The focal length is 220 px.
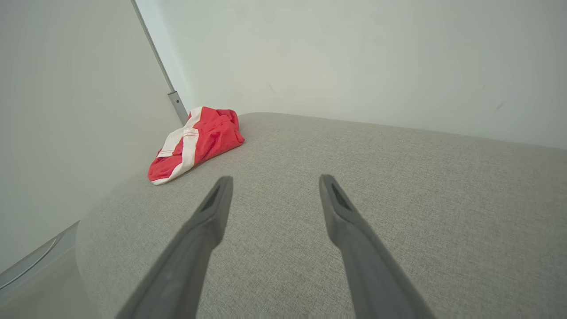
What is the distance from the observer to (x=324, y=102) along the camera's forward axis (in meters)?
0.625

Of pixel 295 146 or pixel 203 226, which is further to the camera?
pixel 295 146

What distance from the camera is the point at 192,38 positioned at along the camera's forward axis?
2.752 ft

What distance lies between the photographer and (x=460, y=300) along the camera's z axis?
0.480 ft

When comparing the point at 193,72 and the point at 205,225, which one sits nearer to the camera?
the point at 205,225

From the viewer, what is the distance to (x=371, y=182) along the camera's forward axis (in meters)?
0.258

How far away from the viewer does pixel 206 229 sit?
0.081 meters

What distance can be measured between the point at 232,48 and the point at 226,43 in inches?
1.27

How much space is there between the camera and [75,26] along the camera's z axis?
715 millimetres

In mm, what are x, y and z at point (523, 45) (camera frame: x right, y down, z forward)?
(384, -211, 325)

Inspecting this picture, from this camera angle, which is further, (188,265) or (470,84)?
(470,84)

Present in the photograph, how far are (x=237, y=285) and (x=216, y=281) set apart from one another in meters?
0.025

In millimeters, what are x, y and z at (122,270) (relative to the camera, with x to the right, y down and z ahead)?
(-205, 119, 265)

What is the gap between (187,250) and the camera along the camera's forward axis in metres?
0.070

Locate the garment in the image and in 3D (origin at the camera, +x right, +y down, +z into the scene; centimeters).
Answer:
(194,140), at (-18.2, -7.3, 43.5)

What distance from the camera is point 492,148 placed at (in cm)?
26.6

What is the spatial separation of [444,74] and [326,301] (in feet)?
1.563

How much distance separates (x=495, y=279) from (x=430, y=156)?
164 millimetres
